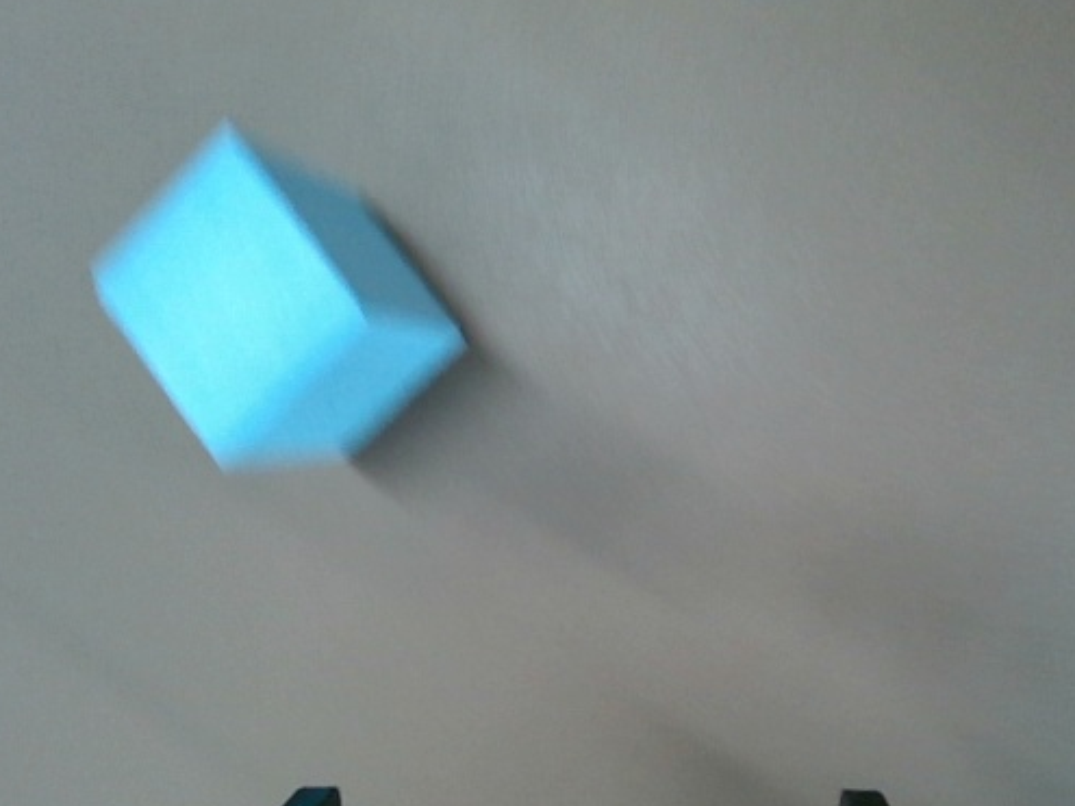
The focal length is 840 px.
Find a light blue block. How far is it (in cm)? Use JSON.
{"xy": [257, 287], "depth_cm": 21.5}
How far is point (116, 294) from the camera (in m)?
0.225
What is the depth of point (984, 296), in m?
0.232
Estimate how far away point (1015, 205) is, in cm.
22.8
